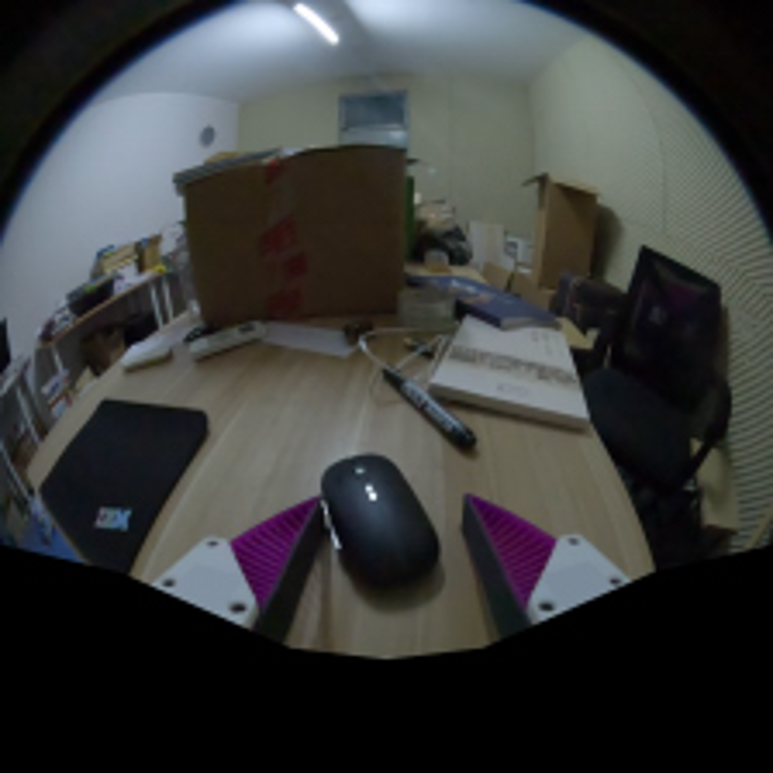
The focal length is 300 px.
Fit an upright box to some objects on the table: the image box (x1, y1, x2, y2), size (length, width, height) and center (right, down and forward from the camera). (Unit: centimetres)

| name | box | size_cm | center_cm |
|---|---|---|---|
| black computer mouse | [321, 456, 438, 587] | [7.9, 5.1, 4.3] | [-0.6, 8.4, 16.5] |

